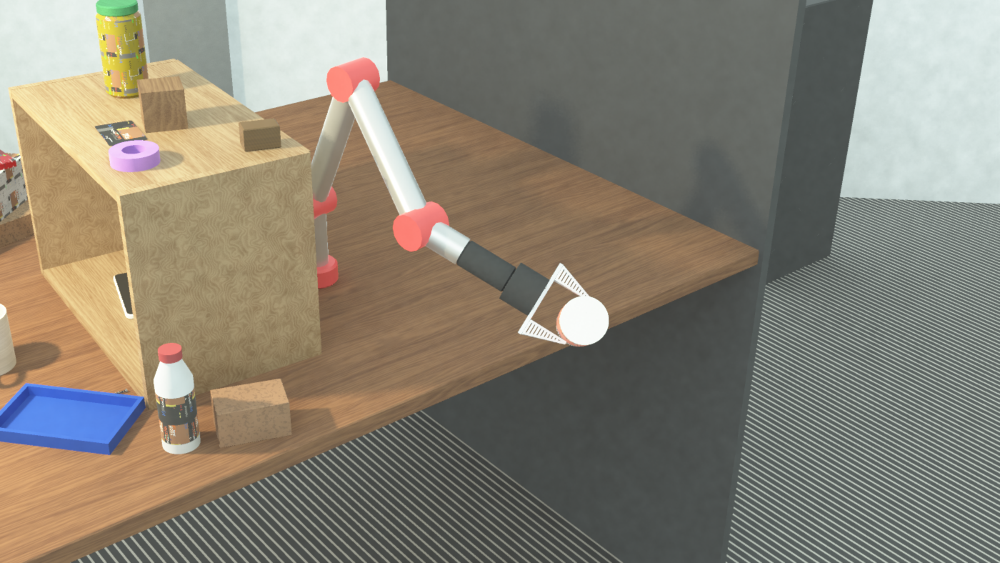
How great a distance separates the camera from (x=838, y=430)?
10.759 ft

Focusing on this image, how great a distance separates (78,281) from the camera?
200.4cm

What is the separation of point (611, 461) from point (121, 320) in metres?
1.227

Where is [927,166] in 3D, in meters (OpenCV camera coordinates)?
(1.611, -0.432, 4.564)

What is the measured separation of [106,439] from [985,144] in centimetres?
377.3

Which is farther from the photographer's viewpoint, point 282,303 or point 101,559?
point 101,559

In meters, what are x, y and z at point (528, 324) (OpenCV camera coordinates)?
(0.040, 0.061, 1.701)

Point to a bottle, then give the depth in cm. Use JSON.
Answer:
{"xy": [582, 321], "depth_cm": 162.6}

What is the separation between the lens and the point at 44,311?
1941 mm

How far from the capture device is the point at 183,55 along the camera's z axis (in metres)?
4.238

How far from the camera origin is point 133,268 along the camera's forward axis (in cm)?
160.1

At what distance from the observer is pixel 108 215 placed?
6.777 feet

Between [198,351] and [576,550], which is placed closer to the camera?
[198,351]

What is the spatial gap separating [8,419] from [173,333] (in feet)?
0.839

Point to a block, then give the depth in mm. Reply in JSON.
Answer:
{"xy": [162, 104], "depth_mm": 1729}

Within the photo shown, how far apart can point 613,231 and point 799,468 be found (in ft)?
3.915

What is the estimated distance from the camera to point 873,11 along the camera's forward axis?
4.297m

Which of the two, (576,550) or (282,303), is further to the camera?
(576,550)

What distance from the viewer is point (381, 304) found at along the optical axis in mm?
1987
